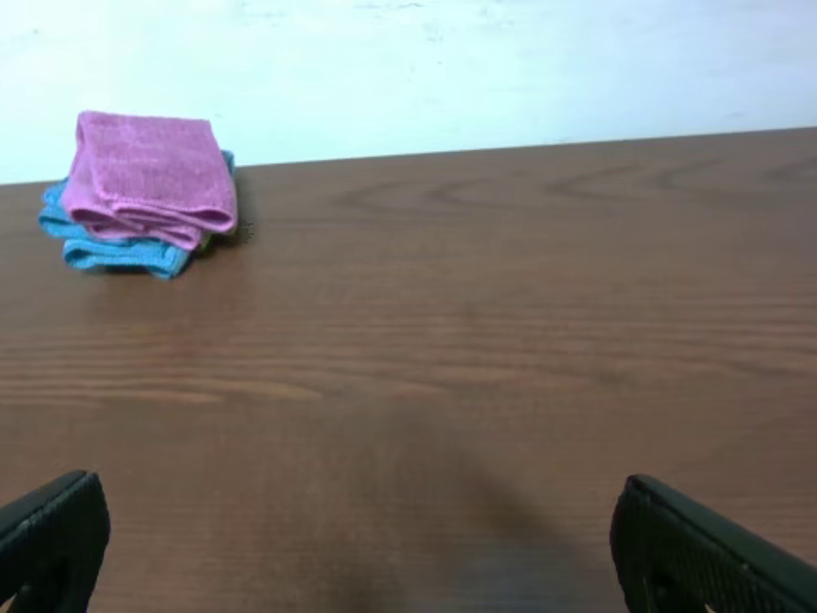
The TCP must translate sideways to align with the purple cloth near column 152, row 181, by six inches left.
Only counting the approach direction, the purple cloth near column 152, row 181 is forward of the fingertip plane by thirteen inches.
